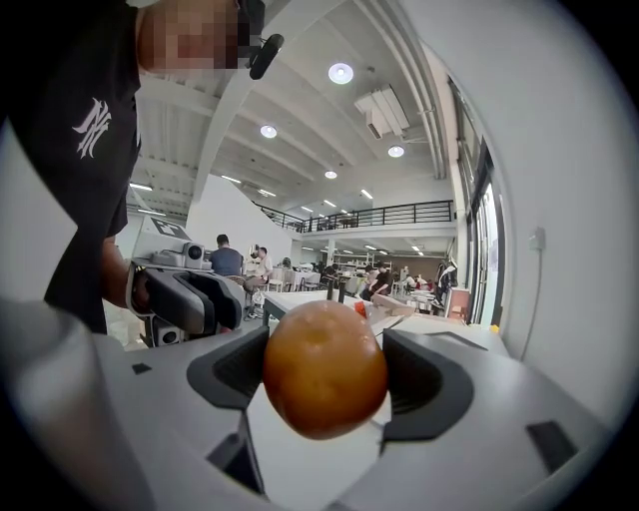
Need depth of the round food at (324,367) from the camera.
0.07 metres.
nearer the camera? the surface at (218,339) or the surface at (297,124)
The surface at (218,339).
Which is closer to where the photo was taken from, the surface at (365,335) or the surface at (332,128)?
The surface at (365,335).
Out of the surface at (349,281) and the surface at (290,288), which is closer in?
The surface at (349,281).
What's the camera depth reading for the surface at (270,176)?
6.54 metres.
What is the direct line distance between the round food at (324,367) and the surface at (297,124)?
6.02 metres.
